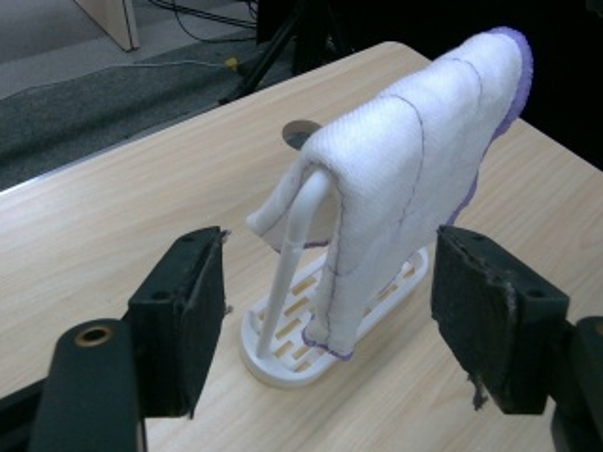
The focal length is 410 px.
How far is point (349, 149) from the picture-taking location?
0.13 metres

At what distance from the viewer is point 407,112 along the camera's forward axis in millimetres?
140

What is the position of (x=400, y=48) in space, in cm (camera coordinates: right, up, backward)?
(13.6, 24.6, -56.4)

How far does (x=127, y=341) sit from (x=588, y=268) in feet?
1.40

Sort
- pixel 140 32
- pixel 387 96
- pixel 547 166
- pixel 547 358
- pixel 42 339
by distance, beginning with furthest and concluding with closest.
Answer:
pixel 140 32
pixel 547 166
pixel 42 339
pixel 387 96
pixel 547 358

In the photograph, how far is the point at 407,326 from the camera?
314 mm

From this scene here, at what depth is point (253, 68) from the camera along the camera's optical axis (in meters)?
1.36

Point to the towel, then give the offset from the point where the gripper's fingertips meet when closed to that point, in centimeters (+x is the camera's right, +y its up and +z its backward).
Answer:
[411, 170], offset (3.1, 2.7, -3.4)

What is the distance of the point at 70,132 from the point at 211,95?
46.9 cm

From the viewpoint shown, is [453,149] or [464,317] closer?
[464,317]

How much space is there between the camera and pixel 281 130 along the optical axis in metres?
0.43

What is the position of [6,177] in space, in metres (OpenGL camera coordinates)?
(-0.801, 0.131, -1.094)

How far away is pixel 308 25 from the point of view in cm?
136.1

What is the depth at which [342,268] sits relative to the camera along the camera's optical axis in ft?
0.51

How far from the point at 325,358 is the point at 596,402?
220 millimetres

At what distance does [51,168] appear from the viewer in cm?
113.6

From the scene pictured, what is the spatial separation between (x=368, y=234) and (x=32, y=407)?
109 millimetres

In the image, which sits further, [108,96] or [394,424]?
[108,96]
